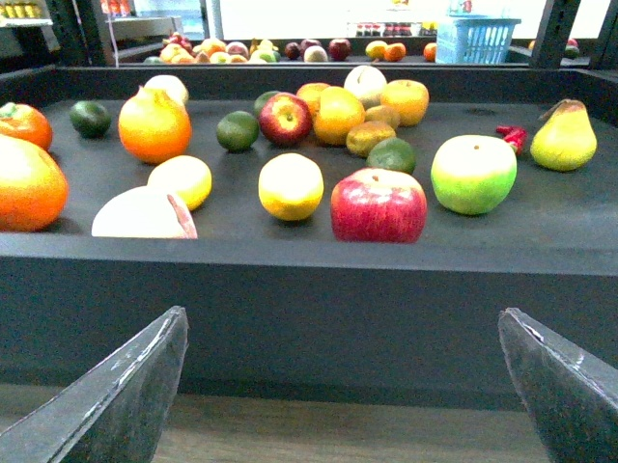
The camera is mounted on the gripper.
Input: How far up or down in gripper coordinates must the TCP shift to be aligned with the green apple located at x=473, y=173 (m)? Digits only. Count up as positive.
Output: -0.067
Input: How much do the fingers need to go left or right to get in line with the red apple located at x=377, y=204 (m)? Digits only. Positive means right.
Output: 0.045
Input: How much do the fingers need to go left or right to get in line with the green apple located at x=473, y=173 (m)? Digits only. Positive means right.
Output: 0.154
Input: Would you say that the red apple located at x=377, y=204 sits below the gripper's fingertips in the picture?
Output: no
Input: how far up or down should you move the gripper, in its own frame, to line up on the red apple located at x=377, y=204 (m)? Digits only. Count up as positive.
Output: -0.061
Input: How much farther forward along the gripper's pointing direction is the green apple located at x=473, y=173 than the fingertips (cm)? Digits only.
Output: 28.6
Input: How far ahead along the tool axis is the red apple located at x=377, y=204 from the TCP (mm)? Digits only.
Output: 199
